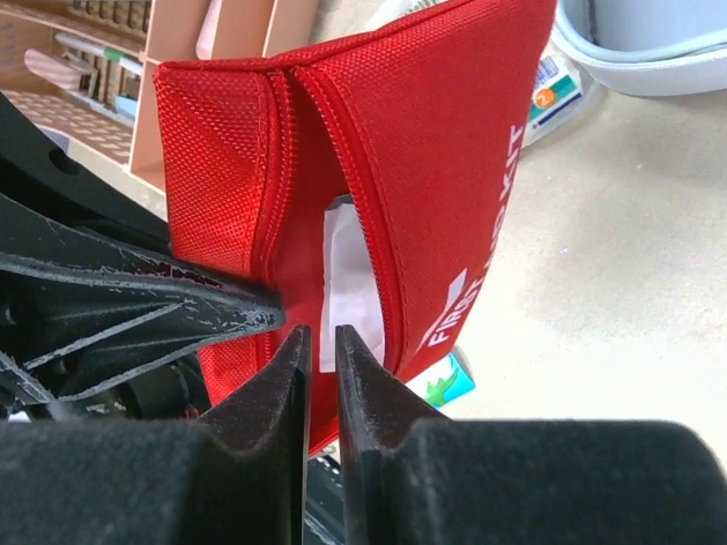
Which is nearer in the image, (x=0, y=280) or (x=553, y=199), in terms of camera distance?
(x=0, y=280)

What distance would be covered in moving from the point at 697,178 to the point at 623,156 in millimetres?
36

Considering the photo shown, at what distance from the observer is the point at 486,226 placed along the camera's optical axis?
6.61 inches

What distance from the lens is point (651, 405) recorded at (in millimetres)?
292

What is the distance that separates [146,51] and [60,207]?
24.7 cm

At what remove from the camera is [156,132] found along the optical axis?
360 mm

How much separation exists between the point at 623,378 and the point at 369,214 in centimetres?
24.0

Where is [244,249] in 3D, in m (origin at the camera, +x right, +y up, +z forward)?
(-0.033, 0.006, 0.134)

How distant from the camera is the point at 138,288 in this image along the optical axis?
138mm

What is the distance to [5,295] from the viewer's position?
130 mm

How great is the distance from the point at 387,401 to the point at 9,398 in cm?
12.9

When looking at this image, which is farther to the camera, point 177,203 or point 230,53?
point 230,53

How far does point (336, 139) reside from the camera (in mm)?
114

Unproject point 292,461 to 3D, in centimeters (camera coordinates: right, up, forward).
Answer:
(-1.3, -3.6, 9.3)

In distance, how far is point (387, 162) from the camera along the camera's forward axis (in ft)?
0.400

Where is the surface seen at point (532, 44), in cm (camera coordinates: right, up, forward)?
(5.0, 6.9, 15.5)

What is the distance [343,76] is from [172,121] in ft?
0.129

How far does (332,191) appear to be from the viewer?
143 mm

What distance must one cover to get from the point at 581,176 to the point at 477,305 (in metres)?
0.099

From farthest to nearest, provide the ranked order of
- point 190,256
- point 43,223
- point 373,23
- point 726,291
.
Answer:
point 373,23 → point 726,291 → point 190,256 → point 43,223

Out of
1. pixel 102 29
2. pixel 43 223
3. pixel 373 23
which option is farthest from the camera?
pixel 102 29

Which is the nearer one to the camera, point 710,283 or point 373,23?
point 710,283

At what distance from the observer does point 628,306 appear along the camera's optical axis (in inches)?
11.42
